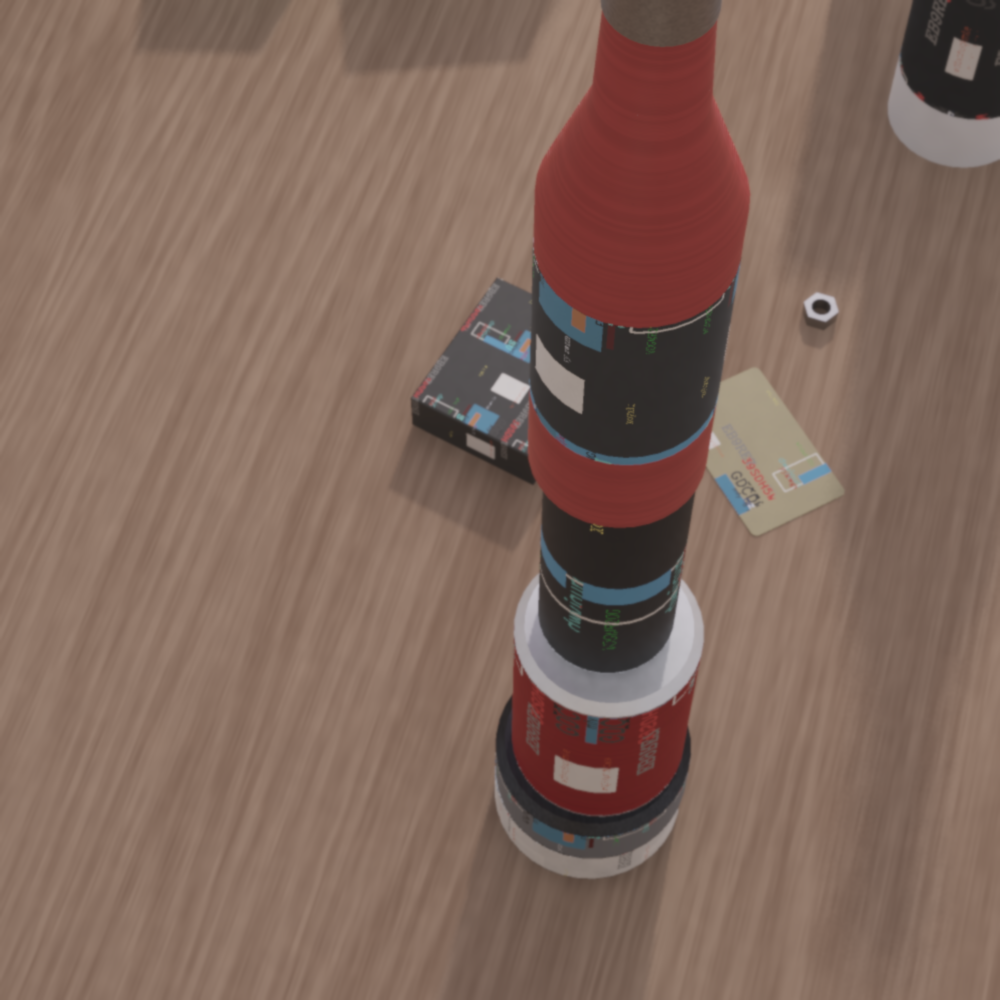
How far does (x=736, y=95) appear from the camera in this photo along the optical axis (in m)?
1.201

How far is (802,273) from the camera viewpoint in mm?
1141

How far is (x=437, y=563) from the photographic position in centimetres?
105.3

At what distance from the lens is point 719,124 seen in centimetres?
57.0

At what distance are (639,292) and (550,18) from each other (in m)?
0.676

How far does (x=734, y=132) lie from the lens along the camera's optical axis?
118.8 centimetres

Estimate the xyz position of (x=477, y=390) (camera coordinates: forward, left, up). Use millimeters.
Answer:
(1072, 11, 55)

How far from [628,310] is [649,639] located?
233mm

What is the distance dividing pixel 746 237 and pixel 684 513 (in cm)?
44.7

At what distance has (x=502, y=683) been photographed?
1.021 metres

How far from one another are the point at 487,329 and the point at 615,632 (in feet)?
1.092

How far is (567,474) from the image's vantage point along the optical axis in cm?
68.6

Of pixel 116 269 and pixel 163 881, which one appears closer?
pixel 163 881

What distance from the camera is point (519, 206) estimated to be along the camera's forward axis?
116.2 centimetres

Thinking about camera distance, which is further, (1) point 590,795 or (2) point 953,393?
(2) point 953,393

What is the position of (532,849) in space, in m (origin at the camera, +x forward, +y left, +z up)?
(0.960, -0.014, -0.156)
